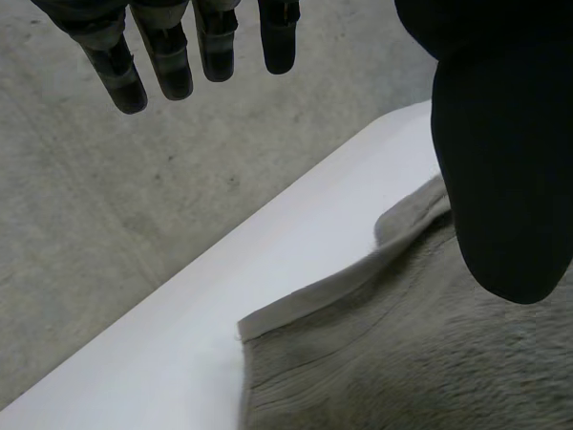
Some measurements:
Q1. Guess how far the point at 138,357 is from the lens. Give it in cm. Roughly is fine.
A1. 45 centimeters.

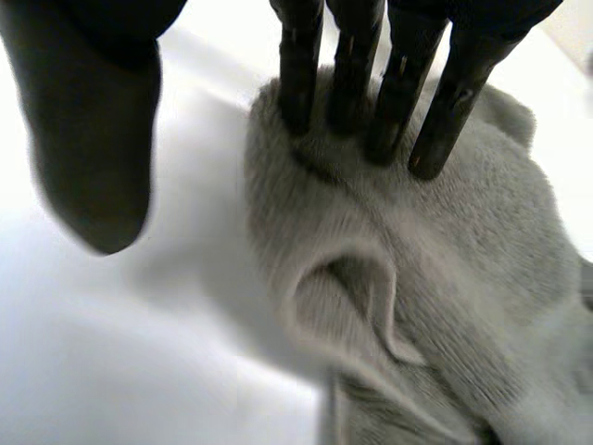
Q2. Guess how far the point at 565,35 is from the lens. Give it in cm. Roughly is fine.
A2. 69 centimeters.

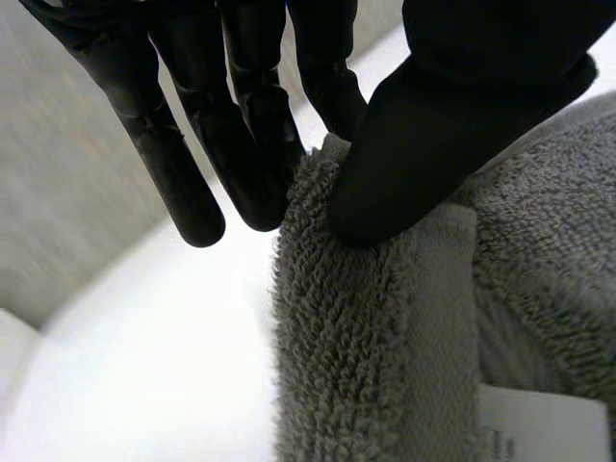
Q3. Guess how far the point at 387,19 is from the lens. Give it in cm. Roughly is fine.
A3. 63 centimeters.

